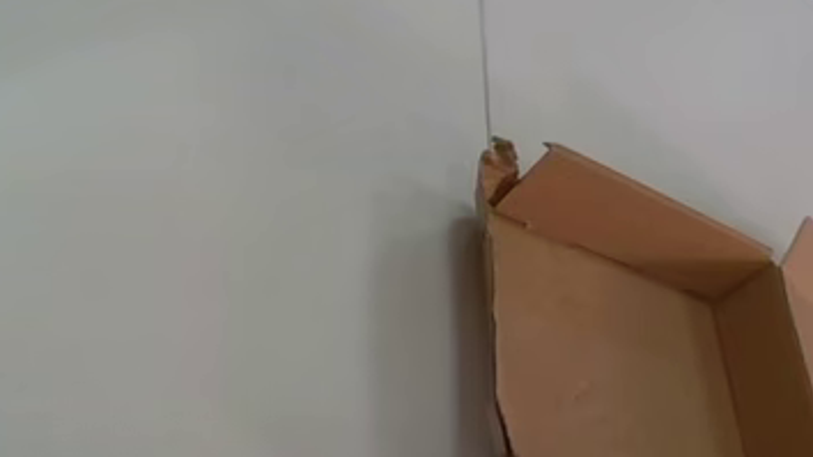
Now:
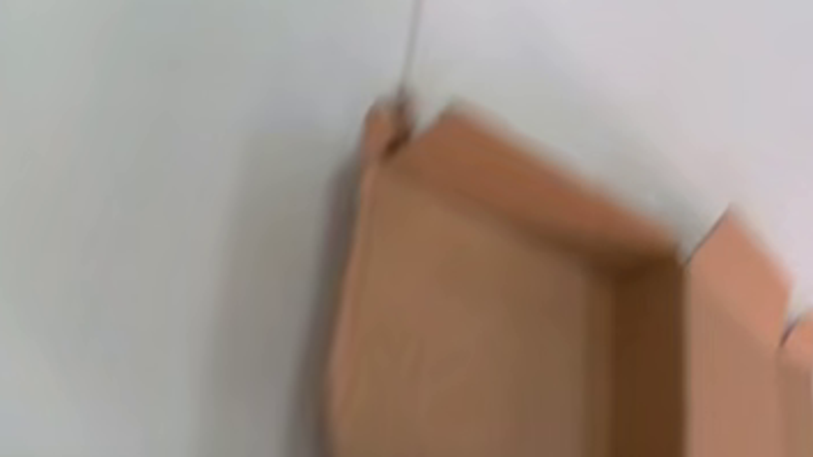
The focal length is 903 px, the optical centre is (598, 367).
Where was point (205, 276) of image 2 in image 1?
[356, 331]
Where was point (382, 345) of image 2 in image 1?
[525, 379]
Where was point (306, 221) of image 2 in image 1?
[432, 273]
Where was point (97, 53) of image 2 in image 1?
[226, 141]
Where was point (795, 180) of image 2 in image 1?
out of view
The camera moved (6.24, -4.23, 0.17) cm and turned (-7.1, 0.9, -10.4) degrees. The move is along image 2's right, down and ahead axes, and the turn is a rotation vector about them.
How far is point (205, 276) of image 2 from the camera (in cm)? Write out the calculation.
Match in image 1: (356, 331)
Lens distortion: small
Corrected for the turn = (356, 331) rotated by (7.1, -0.9, 10.4) degrees = (358, 172)
Shift in x = 358 - 205 = 153 px
Pixels from centre = 358 - 598 = -240 px
Depth = (focal length × move right - pixels from centre × move ahead) / shift = (903 × 6.24 - (-240) × 0.17) / 153 = (5634.72 - (-40.8)) / 153 = 5675.52 / 153 = 37.1 cm
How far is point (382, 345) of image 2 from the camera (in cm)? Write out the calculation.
Match in image 1: (525, 379)
Lens distortion: small
Corrected for the turn = (525, 379) rotated by (7.1, -0.9, 10.4) degrees = (519, 252)
Shift in x = 519 - 382 = 137 px
Pixels from centre = 519 - 598 = -79 px
Depth = (focal length × move right - pixels from centre × move ahead) / shift = (903 × 6.24 - (-79) × 0.17) / 137 = (5634.72 - (-13.43)) / 137 = 5648.15 / 137 = 41.2 cm
